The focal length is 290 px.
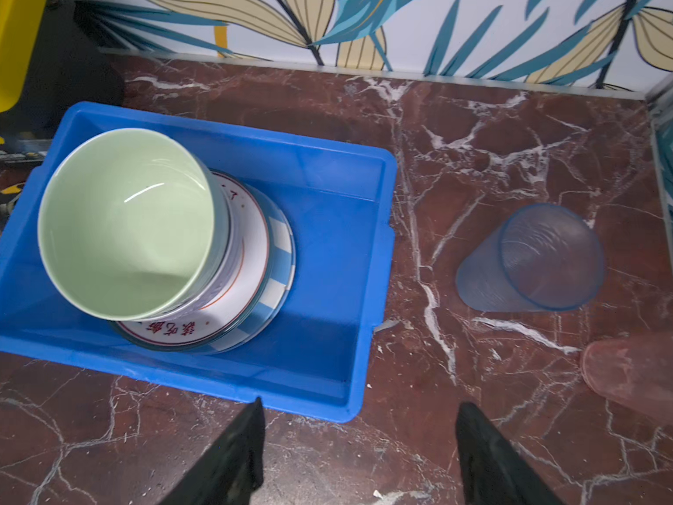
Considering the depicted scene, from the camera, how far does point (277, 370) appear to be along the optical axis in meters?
0.347

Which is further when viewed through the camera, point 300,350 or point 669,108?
point 669,108

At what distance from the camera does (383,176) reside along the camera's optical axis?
0.301 m

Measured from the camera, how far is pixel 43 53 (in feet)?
1.087

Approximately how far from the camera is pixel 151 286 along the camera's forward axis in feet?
1.014

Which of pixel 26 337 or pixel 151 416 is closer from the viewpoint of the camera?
pixel 26 337

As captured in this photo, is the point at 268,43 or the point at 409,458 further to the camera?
the point at 268,43

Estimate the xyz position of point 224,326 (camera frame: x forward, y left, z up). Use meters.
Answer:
(0.327, 0.118, -0.074)

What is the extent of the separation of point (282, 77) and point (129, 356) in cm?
39.5

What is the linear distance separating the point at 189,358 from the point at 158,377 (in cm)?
5.5

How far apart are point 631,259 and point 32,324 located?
27.47 inches

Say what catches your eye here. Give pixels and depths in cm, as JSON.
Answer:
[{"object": "green bowl", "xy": [128, 224], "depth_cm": 32.2}]

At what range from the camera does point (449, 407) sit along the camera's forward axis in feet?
1.091

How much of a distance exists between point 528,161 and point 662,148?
0.830 ft

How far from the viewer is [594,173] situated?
383mm

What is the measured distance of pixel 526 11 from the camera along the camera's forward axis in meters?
0.355

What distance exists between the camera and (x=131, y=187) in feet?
1.022

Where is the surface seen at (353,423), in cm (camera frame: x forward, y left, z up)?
(33.7, -2.1, -18.2)
